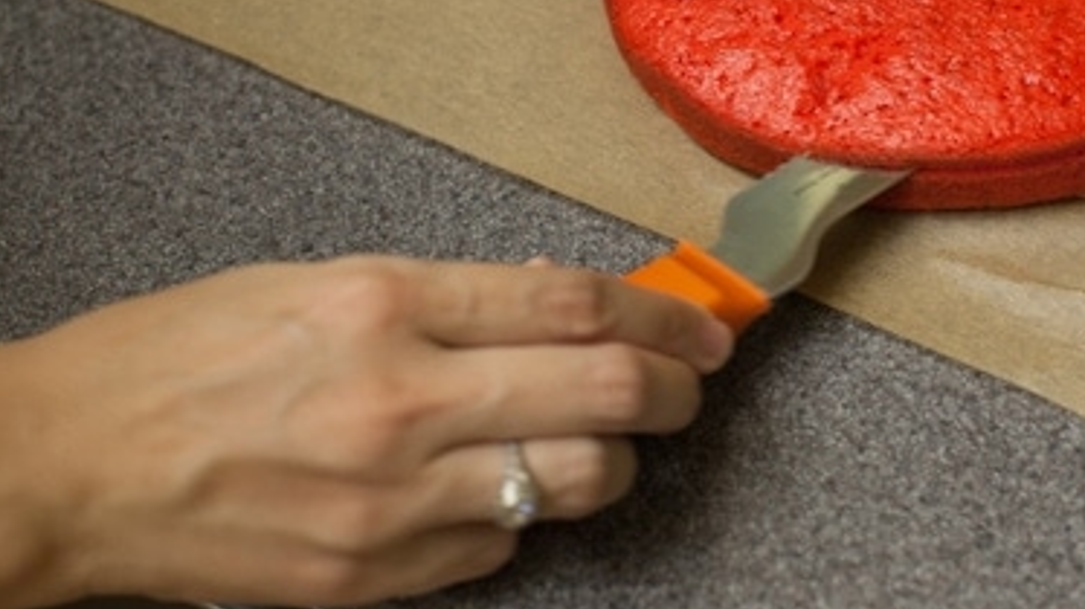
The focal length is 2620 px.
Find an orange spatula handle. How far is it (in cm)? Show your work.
Pixel: (703, 285)
Opposite edges: (645, 265), (767, 308)
Span in the image = √((767 − 645)² + (308 − 265)²) = 129 px
Real span ≈ 3.2 cm
Distance = focal length × real span ÷ span in the image = 2620 × 3.2 ÷ 129 = 65.0 cm
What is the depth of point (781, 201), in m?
0.693
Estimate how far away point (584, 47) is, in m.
0.771
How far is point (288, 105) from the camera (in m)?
0.764
